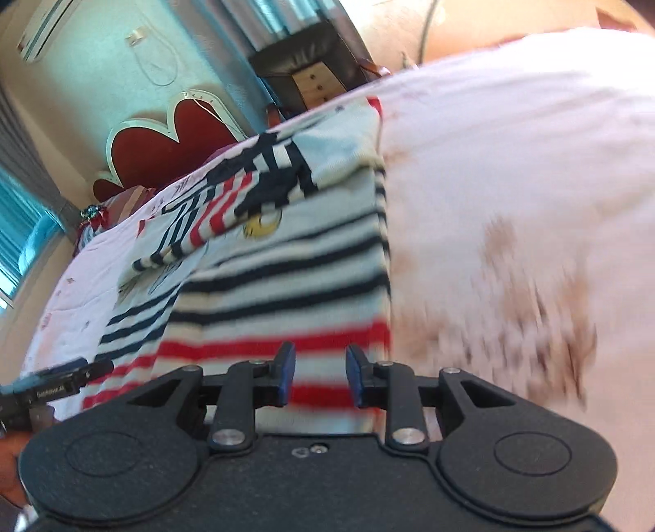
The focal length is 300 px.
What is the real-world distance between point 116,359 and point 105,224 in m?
1.640

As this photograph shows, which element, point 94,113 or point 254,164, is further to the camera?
point 94,113

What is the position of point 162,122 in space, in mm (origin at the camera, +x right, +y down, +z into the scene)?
(-1044, -1025, 1604)

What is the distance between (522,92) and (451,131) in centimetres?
12.8

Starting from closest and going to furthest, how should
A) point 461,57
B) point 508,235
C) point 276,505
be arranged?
1. point 276,505
2. point 508,235
3. point 461,57

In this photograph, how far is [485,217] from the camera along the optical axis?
193 mm

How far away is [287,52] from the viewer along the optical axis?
1.144 metres

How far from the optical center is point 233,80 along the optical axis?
135.5 centimetres

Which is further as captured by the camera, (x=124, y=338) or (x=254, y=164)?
(x=254, y=164)

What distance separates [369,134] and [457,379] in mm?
317

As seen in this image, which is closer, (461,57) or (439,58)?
(461,57)

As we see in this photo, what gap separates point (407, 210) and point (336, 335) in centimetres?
11.7

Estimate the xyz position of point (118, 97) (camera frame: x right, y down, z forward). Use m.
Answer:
(-1.371, -1.225, 1.437)

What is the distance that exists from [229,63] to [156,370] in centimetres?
165.0

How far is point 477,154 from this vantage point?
0.772 ft

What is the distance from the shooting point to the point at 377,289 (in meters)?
0.198

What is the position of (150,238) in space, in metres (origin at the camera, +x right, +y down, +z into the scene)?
(-0.310, -0.074, 0.486)

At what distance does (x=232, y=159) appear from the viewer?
20.20 inches

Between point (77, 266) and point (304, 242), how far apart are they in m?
0.854

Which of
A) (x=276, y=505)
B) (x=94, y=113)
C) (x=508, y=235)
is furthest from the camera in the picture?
(x=94, y=113)

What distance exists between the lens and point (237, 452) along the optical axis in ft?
0.172

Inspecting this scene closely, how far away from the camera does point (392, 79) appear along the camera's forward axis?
43.5cm

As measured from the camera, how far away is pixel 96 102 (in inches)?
56.63
